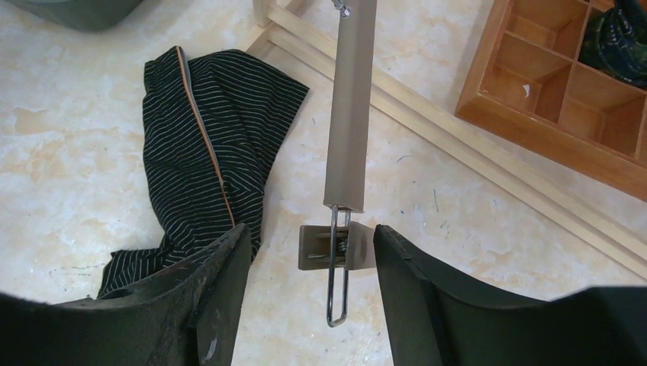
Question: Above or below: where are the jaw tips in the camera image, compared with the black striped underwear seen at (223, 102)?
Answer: below

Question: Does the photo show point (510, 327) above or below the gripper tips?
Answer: below

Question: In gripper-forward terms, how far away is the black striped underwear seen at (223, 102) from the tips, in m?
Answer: roughly 0.186 meters

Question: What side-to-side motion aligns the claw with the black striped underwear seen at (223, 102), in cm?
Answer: 9.3 centimeters to the left

